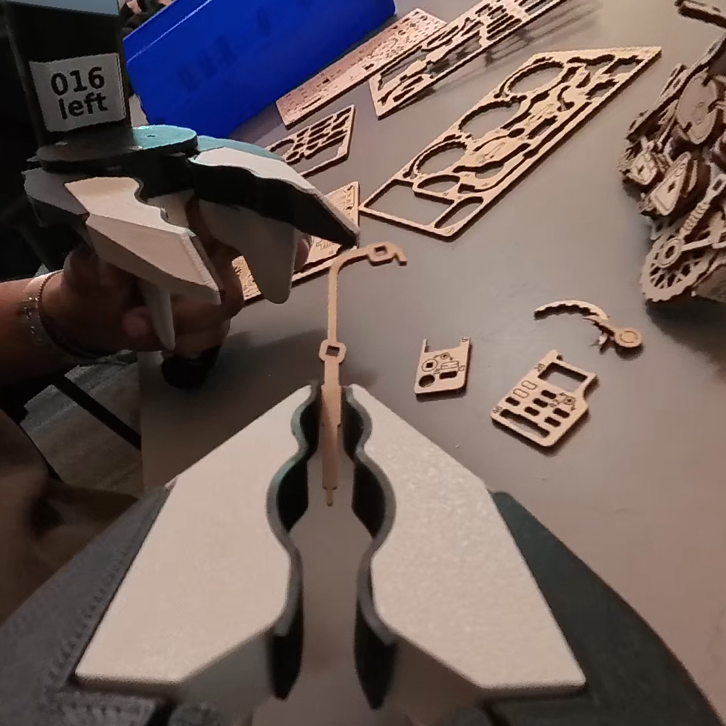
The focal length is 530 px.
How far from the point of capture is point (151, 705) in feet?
0.181

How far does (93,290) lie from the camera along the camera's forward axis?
0.276 meters

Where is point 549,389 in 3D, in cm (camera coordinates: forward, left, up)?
(19.9, -6.8, -1.2)

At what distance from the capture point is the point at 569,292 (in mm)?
233

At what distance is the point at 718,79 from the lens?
0.207 meters

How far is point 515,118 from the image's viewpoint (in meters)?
0.349

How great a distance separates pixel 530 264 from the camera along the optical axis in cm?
25.5

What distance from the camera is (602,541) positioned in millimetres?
156

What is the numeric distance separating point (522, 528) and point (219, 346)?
0.857 feet

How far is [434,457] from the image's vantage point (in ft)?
0.338

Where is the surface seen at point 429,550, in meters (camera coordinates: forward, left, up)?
(0.079, -0.010, -0.030)

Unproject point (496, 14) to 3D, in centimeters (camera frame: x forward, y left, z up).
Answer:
(45.0, -9.9, 25.9)

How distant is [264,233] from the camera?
0.236 metres
